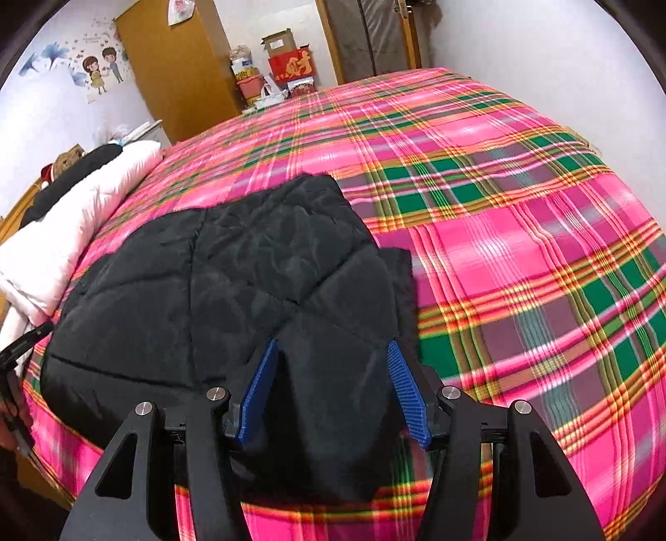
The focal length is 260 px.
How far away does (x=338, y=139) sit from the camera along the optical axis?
47.6cm

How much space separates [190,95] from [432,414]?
8.416ft

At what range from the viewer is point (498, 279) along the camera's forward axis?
20.4cm

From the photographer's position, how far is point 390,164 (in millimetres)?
363

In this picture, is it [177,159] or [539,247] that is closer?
[539,247]

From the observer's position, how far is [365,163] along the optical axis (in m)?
0.383

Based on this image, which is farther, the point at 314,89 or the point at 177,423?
the point at 314,89

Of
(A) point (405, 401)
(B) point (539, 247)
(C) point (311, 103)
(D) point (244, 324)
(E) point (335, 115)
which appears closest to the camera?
(A) point (405, 401)

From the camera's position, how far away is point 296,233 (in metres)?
0.179

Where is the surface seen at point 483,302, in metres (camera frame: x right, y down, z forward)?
(0.134, 0.020, 0.197)

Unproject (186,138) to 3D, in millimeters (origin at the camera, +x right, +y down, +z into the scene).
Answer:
(-1369, -1338, 1871)

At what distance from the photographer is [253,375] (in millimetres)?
87

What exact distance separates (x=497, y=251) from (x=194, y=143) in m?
1.166

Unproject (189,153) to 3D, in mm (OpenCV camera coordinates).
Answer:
(-551, -490, 799)

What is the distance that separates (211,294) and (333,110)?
0.704 metres

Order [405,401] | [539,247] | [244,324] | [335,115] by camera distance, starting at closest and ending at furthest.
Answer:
[405,401], [244,324], [539,247], [335,115]

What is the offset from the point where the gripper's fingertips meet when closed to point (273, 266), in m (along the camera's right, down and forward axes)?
(-0.039, -0.045, 0.036)

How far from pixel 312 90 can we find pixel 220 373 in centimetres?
263.1

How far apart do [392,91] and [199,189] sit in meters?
0.641

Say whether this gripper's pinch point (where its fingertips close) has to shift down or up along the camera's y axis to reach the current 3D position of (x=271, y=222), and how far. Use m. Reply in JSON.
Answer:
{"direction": "up", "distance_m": 0.080}

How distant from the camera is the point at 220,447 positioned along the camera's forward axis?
53mm

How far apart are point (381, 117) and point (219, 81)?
197.3 cm

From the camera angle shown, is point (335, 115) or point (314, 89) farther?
point (314, 89)

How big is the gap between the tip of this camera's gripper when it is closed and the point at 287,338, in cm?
2.6

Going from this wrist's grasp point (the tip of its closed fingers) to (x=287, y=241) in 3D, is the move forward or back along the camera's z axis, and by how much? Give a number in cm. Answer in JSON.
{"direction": "forward", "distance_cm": 4.7}

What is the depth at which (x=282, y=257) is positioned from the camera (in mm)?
168

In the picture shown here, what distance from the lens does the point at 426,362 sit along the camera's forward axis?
184mm
